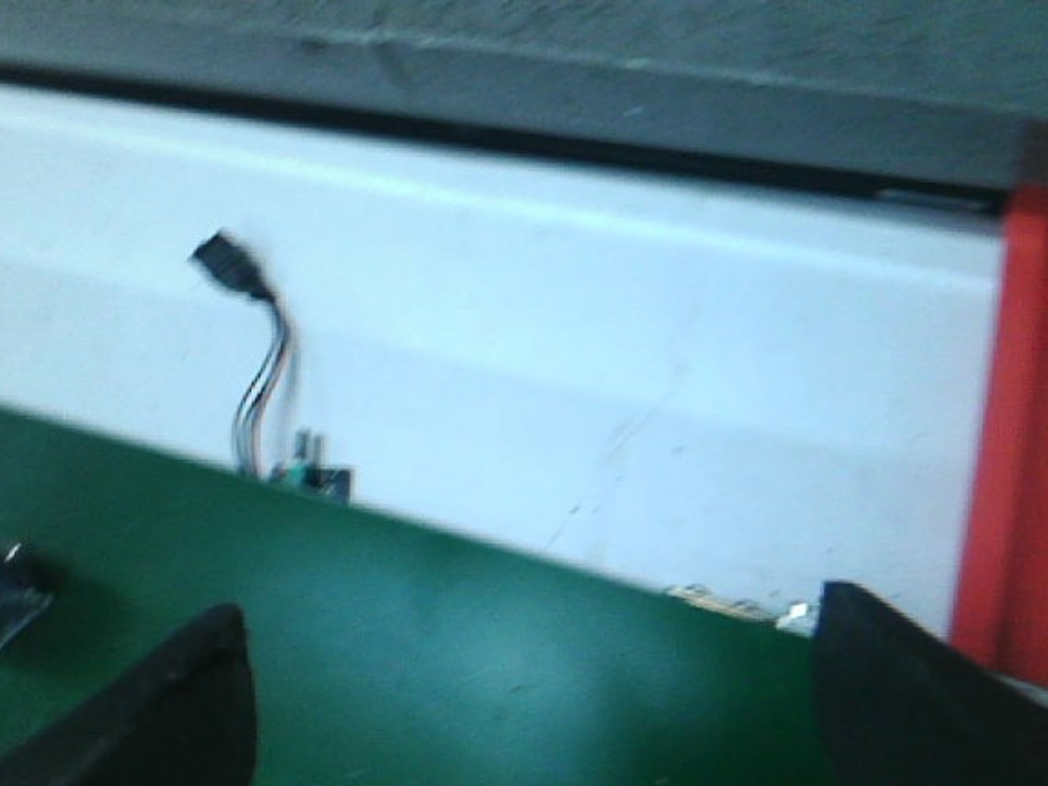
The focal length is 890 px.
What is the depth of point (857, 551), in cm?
31.3
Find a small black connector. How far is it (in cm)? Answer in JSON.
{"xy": [230, 265], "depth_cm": 39.2}
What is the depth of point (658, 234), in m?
0.36
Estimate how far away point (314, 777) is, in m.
0.27
